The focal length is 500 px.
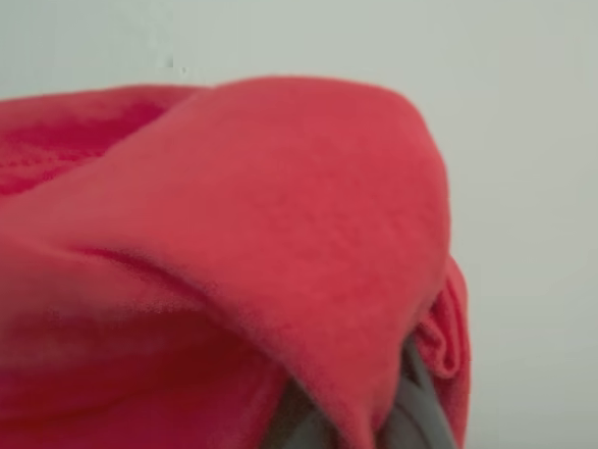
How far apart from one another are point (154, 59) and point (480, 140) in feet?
0.945

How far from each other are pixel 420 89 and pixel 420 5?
0.216 ft

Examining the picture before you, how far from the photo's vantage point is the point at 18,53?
445mm

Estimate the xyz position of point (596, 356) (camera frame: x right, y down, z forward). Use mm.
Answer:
(326, 143, 494)

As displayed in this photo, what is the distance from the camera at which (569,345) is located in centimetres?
49.1

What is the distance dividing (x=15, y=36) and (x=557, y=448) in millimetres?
677

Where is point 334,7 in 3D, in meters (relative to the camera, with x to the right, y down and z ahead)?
(0.030, -0.177, 0.426)

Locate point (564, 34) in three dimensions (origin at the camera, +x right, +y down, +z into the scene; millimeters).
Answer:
(230, -166, 418)

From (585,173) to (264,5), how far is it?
0.325 meters

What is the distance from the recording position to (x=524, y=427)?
0.518 meters

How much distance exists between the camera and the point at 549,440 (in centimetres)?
52.2

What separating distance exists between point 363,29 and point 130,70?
19.6cm

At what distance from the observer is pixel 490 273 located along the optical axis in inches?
18.71

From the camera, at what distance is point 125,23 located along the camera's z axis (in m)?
0.437

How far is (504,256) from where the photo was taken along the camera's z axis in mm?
470

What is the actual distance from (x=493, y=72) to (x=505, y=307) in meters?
0.228

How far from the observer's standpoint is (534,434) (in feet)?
1.708

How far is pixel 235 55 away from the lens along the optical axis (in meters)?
0.438
